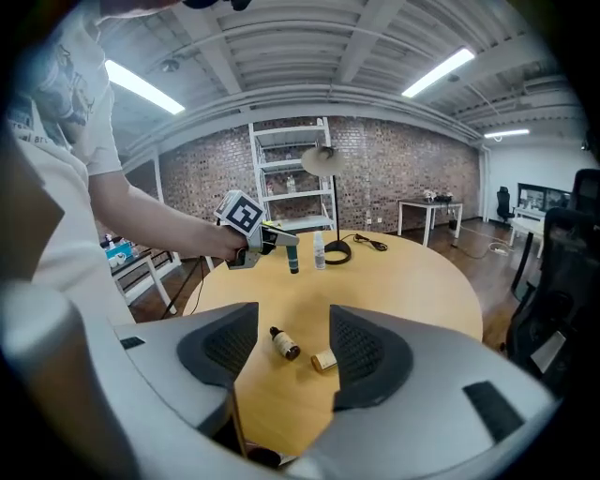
is the teal bottle @ 292,260 nearer to camera compared to the white bottle @ 319,252
Write 1 for yes and 0 for no.
1
depth from camera for point 363,206
About 251.2 cm.
Work out whether point 275,355 or point 259,118 is the more distant one.
Point 259,118.
What's the depth of point 279,241 in this frame?
About 31.6 cm.
From this vantage point, how far off is point 262,178?
About 214.7 cm.
please estimate depth for point 269,249
About 36.6 cm.
Range to point 294,115?
About 201.9 cm.
